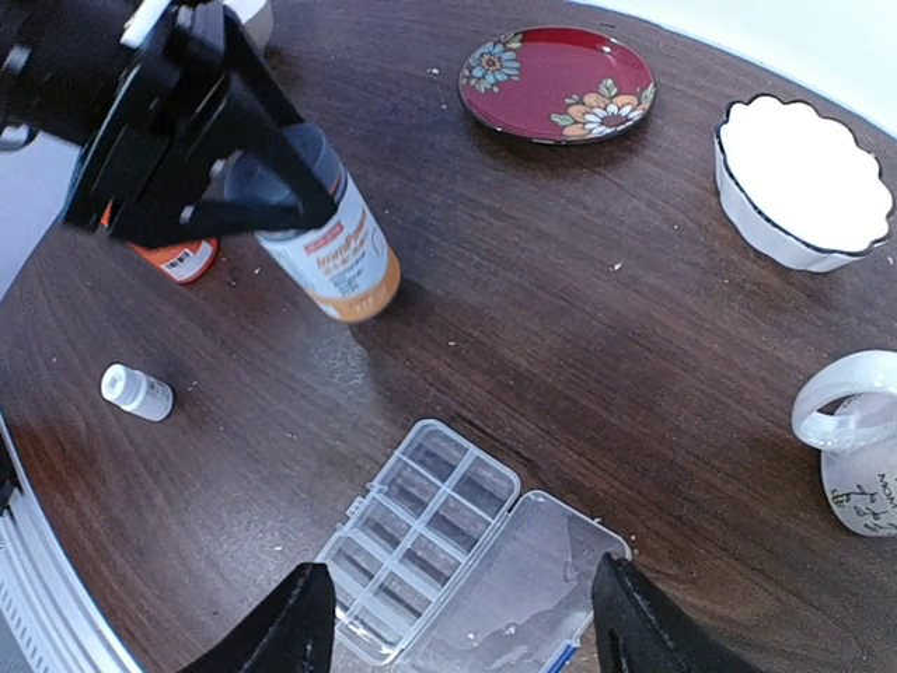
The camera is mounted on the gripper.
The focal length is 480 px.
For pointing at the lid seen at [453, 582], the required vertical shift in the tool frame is down.
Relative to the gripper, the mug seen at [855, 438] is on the right.
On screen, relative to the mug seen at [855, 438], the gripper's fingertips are lower.
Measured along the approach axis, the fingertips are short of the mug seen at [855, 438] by 7.8 cm.
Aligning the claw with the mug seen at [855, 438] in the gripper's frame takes 19.8 cm right and 3.2 cm down.
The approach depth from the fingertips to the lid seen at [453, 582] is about 9.3 cm.
